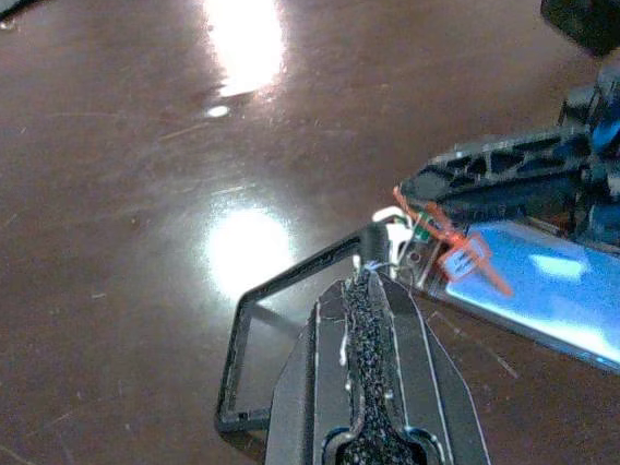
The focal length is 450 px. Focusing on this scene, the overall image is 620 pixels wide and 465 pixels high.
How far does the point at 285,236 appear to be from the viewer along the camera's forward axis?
0.828ft

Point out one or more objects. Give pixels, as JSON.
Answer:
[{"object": "black hook", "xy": [283, 343]}]

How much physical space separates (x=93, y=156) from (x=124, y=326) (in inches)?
5.08

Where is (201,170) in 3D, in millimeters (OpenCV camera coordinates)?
(-69, -39, 283)

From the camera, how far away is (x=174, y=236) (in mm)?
258

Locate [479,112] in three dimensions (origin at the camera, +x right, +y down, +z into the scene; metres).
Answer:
(0.111, -0.079, 0.293)

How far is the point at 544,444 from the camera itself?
0.19 metres

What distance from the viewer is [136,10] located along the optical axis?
0.39m

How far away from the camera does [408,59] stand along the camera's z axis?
0.33 meters

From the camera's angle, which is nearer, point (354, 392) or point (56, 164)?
point (354, 392)

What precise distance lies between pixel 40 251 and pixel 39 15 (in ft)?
0.86

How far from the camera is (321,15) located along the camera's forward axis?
0.36m

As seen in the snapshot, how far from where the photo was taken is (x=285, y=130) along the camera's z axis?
296 millimetres

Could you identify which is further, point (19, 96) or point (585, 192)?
point (19, 96)

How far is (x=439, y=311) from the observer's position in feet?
0.71

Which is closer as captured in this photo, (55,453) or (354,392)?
(354,392)

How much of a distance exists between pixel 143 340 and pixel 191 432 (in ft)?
0.17
